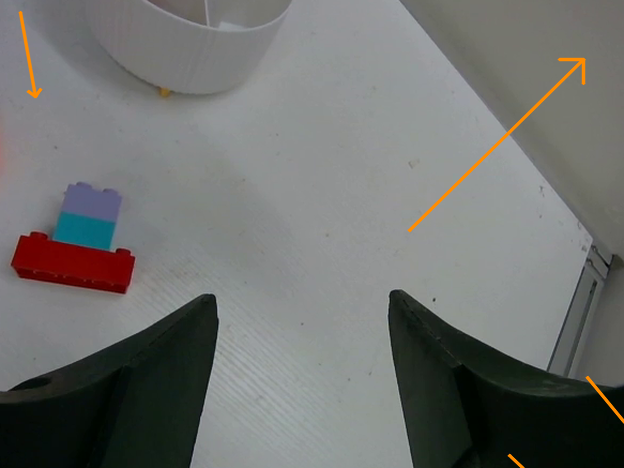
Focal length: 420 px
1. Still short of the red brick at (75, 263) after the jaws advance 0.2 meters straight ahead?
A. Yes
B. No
B.
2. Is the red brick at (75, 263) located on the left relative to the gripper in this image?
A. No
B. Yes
B.
